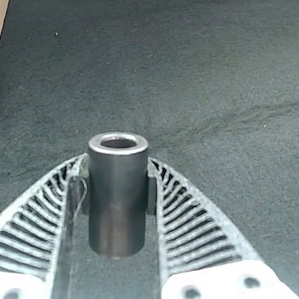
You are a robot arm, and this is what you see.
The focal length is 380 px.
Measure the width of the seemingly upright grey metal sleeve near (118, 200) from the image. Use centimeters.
1.8 centimetres
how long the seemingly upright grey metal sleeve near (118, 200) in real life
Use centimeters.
4.0 centimetres
